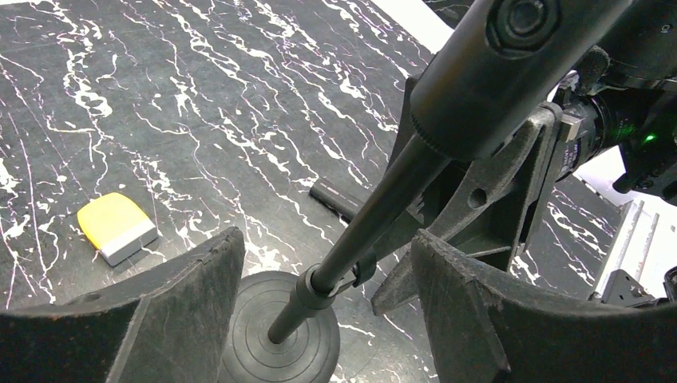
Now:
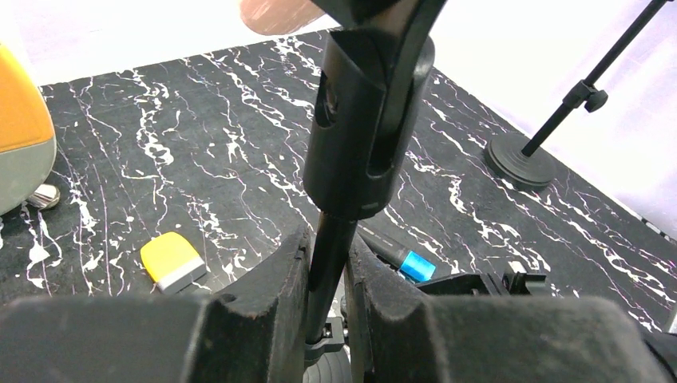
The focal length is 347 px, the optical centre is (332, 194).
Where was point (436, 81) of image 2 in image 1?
[399, 38]
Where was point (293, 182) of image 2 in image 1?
[252, 139]
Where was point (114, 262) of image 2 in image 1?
[45, 228]
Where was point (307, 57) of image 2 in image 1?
[263, 2]
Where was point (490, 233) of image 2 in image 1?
hidden
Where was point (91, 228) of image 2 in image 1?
[11, 189]
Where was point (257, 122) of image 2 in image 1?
[209, 72]
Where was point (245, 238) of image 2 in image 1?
[200, 199]
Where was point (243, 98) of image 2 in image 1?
[192, 44]
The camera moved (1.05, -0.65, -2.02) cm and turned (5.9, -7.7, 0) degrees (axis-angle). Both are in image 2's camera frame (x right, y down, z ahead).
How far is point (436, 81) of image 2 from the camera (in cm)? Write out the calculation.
Same point in image 1: (399, 38)
Lens distortion: small
With the camera's turn undone = (399, 38) rotated by (-5.9, 7.7, 0) degrees = (445, 75)
Disparity in x = 445 - 436 = 9 px, too small to triangulate
Depth by eye: about 65.5 cm
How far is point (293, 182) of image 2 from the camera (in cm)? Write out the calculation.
Same point in image 1: (252, 139)
Lens distortion: small
With the camera's turn undone = (252, 139) rotated by (-5.9, 7.7, 0) degrees = (301, 176)
Disparity in x = 301 - 293 = 8 px, too small to triangulate
Depth by eye: about 43.2 cm
